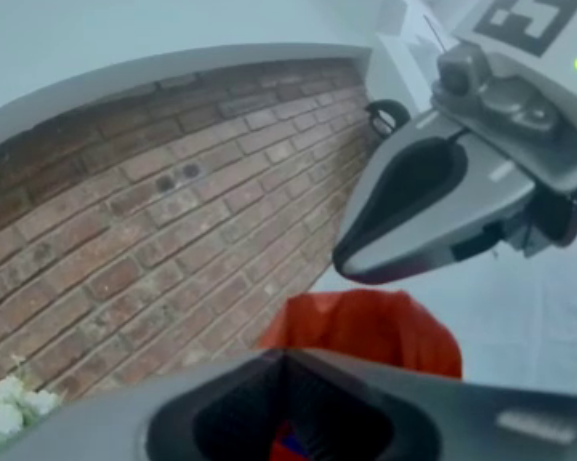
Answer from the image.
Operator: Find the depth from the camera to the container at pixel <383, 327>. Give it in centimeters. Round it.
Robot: 21 centimetres
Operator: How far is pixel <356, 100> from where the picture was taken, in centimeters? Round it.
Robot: 105 centimetres
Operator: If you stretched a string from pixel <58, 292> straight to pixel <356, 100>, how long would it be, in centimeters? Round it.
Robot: 127 centimetres
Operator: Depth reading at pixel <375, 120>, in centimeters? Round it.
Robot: 94 centimetres
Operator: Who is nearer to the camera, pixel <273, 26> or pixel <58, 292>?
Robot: pixel <58, 292>
